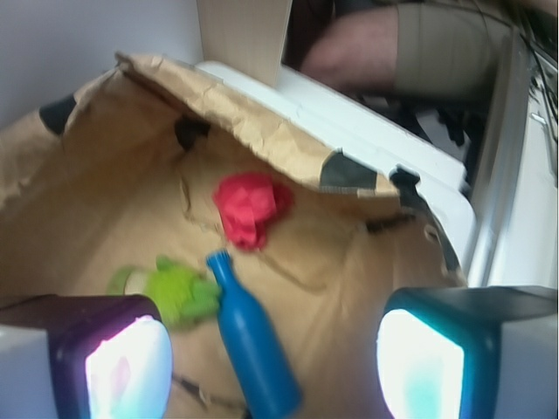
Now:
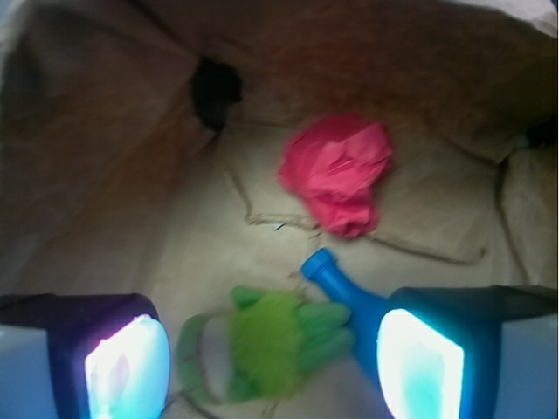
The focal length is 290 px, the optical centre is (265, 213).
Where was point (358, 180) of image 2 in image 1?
[250, 216]
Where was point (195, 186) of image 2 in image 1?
[158, 180]
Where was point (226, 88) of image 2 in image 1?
[200, 126]
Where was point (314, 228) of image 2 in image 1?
[224, 236]
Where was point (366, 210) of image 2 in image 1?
[254, 236]
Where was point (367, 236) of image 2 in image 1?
[256, 252]
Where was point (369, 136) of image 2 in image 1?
[264, 192]
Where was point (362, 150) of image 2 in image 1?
[258, 199]
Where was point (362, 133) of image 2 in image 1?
[262, 189]
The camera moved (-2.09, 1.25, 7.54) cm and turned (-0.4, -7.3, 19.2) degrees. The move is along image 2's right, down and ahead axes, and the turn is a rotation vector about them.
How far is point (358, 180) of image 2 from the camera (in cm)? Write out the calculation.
Match in image 1: (250, 216)
Lens distortion: small
Without the rotation = (250, 216) rotated by (0.4, 7.3, -19.2) degrees = (288, 213)
Parallax in x = 288 - 358 = -70 px
Pixels from centre = 288 - 265 = 23 px
Depth = (focal length * move right - pixels from centre * move ahead) / parallax = (290 * (-2.09) - 23 * 7.54) / (-70) = (-606.1 - 173.42) / (-70) = -779.52 / (-70) = 11.1 cm
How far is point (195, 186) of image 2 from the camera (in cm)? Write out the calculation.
Match in image 1: (158, 180)
Lens distortion: small
Without the rotation = (158, 180) rotated by (0.4, 7.3, -19.2) degrees = (193, 209)
Parallax in y = 209 - 186 = 23 px
Pixels from centre = 209 - 213 = -4 px
Depth = (focal length * move down - pixels from centre * move ahead) / parallax = (290 * 1.25 - (-4) * 7.54) / 23 = (362.5 - (-30.16)) / 23 = 392.66 / 23 = 17.1 cm
